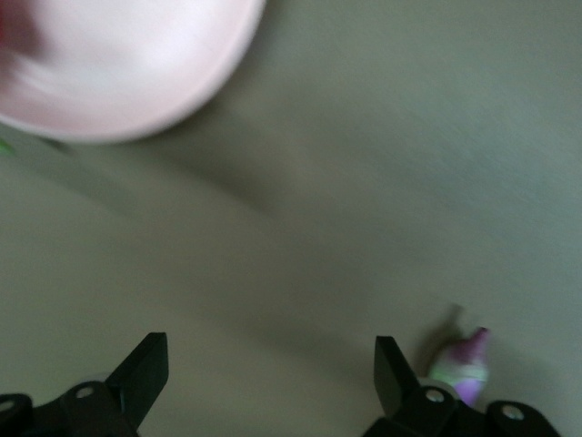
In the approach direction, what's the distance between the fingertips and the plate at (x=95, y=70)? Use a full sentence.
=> To be level with the plate at (x=95, y=70), the gripper must still advance 3.7 cm.
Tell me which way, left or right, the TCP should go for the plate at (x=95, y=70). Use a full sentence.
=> From the hand's current position, the plate at (x=95, y=70) is to the left.
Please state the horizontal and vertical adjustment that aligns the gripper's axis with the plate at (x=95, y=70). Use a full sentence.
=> The alignment correction needed for the plate at (x=95, y=70) in the gripper's own frame is 9.7 cm left and 14.1 cm up.
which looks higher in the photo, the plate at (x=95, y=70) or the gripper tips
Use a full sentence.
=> In the photo, the plate at (x=95, y=70) appears higher than the gripper tips.
